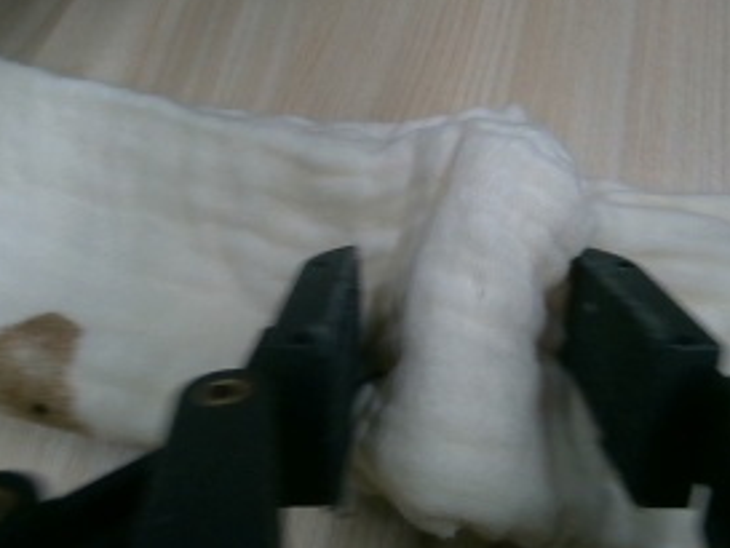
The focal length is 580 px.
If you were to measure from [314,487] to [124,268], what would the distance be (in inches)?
2.12

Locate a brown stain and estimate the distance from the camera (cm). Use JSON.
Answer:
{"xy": [14, 356], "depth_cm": 9.7}

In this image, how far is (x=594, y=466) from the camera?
3.34 inches

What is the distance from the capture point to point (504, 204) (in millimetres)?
90

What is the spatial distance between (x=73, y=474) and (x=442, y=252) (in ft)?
0.22

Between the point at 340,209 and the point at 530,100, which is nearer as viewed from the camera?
the point at 340,209

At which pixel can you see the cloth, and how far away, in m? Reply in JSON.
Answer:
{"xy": [118, 244], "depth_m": 0.105}

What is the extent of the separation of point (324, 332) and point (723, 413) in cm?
4.7

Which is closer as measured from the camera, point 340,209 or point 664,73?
point 340,209

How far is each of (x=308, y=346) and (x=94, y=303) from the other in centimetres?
5.0

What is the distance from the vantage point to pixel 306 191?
0.342 feet

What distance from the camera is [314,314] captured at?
7.6 centimetres

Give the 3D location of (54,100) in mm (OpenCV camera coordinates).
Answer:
(-59, -33, 115)

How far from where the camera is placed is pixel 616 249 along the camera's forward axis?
0.329 ft

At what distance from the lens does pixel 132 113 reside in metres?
0.11

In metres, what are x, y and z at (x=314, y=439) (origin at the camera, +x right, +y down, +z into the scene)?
(-0.006, 0.020, 0.072)

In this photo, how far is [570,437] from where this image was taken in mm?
87

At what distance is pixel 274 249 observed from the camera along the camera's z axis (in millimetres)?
102

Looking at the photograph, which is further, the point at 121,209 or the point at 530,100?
the point at 530,100
